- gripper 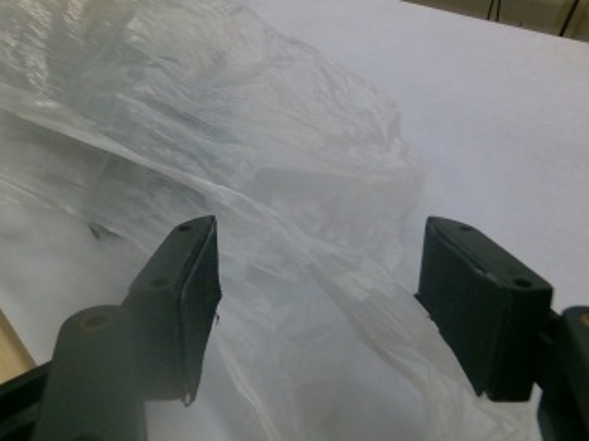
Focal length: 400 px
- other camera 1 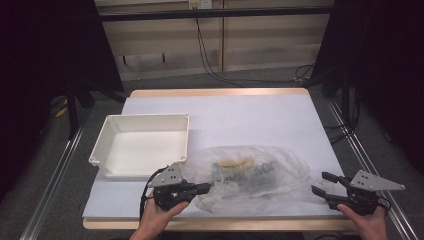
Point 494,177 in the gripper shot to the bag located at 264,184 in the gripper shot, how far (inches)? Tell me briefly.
Looks like 5.6 inches.
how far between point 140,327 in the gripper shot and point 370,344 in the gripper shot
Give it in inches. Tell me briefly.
Just about 4.5 inches.
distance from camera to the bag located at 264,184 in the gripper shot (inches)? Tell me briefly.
8.2 inches, roughly.
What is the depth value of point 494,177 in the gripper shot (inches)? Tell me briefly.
Point 494,177 in the gripper shot sits about 9.7 inches away.
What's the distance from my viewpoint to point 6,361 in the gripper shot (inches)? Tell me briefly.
Point 6,361 in the gripper shot sits about 6.5 inches away.
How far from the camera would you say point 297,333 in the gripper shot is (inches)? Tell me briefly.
It's roughly 6.5 inches from the lens.
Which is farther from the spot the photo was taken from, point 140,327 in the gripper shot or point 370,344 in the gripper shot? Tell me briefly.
Probably point 370,344 in the gripper shot.
